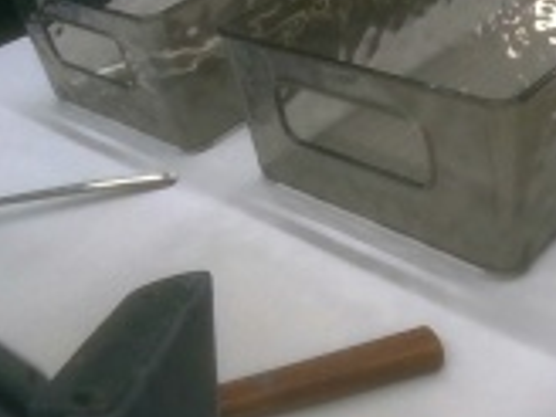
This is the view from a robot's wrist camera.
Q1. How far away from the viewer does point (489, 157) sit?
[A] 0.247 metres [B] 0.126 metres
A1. [A]

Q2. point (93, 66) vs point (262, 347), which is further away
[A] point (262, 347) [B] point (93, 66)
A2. [B]

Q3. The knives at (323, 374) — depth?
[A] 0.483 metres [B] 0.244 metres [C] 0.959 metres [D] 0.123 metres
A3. [B]

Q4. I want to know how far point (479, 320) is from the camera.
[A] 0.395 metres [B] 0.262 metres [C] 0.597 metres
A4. [B]

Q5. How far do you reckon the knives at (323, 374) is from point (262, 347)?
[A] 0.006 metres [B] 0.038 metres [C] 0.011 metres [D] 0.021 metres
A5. [B]

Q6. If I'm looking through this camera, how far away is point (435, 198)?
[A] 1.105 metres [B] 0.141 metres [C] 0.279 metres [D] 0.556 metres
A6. [C]

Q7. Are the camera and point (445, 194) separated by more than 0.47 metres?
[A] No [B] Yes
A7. [A]

